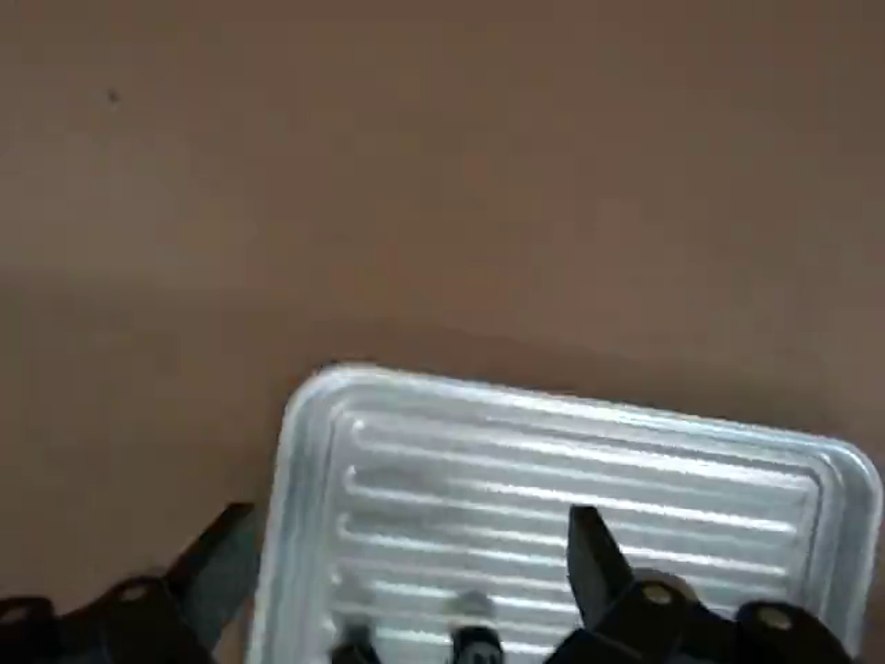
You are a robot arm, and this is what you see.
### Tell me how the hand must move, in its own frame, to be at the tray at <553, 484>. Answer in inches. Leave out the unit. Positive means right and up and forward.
[2.1, -0.9, 3.0]

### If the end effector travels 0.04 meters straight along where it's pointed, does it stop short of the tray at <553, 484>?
Yes

